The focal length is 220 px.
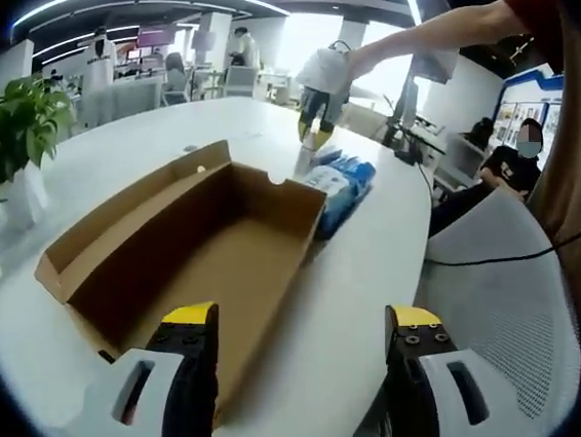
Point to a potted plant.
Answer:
[15,146]

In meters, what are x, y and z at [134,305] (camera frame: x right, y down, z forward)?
(-0.178, 0.100, 0.186)

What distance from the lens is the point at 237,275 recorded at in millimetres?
264

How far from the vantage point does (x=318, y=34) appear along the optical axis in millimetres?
3547

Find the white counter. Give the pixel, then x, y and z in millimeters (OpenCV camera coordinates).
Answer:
(370,275), at (119, 85, 304)

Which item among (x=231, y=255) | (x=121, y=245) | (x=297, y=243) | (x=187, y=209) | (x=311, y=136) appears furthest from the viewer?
(x=311, y=136)

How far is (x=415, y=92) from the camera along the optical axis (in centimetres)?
90.0

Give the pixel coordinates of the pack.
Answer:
(344, 187)

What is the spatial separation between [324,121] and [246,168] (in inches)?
6.93

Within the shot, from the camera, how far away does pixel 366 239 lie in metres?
0.37

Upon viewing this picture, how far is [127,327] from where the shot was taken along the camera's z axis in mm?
168

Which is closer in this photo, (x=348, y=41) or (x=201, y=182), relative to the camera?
(x=201, y=182)

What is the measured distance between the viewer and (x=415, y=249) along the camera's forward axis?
36.7 centimetres

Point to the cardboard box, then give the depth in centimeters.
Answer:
(216, 254), 28.1 centimeters

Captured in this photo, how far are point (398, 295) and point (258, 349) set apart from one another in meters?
0.21

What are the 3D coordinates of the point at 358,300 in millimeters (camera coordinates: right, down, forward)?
(91, 110, 267)

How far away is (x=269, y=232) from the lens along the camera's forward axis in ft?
1.09

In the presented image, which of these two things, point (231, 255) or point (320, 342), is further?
point (231, 255)

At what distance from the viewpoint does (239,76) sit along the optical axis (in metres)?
2.55

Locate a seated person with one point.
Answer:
(508, 161)

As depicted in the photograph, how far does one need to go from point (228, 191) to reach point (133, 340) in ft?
0.81

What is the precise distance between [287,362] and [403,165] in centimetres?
78.3

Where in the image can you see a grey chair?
(503, 295)
